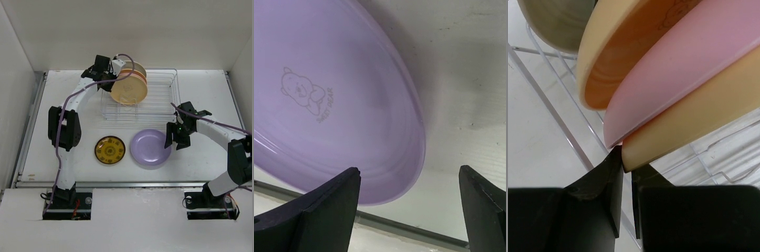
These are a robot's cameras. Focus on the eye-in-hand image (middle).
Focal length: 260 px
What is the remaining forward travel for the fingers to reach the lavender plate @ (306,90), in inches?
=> Close to 2.5 in.
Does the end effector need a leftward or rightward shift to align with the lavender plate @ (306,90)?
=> Confirmed: left.
